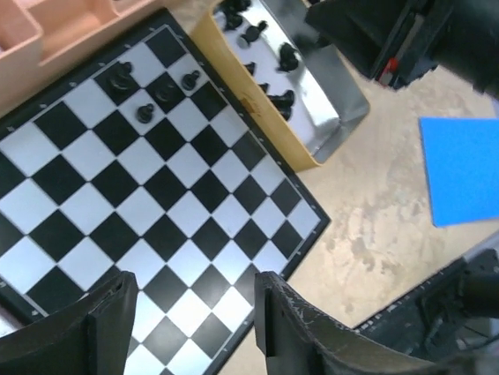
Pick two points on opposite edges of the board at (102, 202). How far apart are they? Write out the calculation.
Physical size ≈ 28.1 cm
Endpoints: (25, 103), (226, 361)
Apparent size = √((226 - 25)² + (361 - 103)²) = 327 px
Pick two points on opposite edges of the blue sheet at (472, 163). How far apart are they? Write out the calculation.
Physical size ≈ 16.3 cm
Endpoints: (467, 119), (480, 221)
Apparent size = √((480 - 467)² + (221 - 119)²) = 103 px
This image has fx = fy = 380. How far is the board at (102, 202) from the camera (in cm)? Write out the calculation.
Depth = focal length · physical size / apparent size = 380 · 28.1 / 327 = 32.7 cm
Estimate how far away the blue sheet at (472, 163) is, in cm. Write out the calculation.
Depth = focal length · physical size / apparent size = 380 · 16.3 / 103 = 60.1 cm
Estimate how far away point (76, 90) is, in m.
0.313
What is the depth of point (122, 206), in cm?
32.2
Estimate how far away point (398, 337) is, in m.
0.480
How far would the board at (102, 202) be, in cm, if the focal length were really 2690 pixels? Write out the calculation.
Depth = focal length · physical size / apparent size = 2690 · 28.1 / 327 = 231.2 cm
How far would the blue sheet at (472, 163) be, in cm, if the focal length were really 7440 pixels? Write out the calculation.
Depth = focal length · physical size / apparent size = 7440 · 16.3 / 103 = 1177.4 cm
